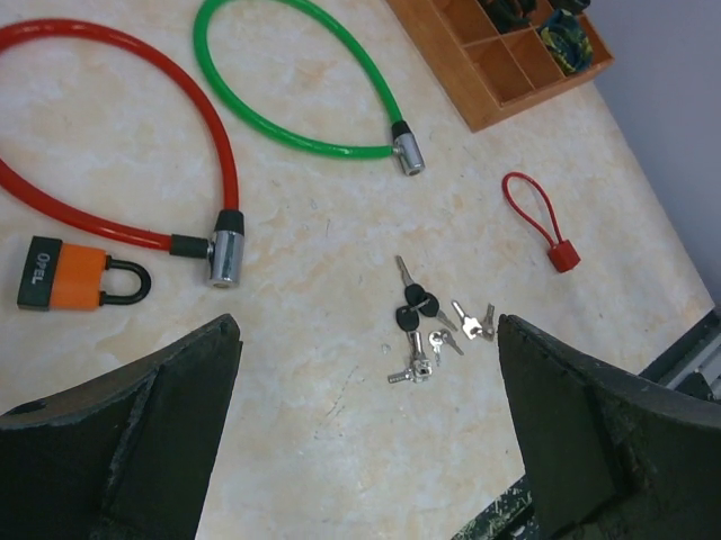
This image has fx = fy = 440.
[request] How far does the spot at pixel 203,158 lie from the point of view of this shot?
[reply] 14.5in
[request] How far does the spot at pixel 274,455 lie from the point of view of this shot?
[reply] 12.6in
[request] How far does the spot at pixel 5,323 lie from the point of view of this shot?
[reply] 10.7in
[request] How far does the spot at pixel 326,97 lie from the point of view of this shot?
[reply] 17.8in
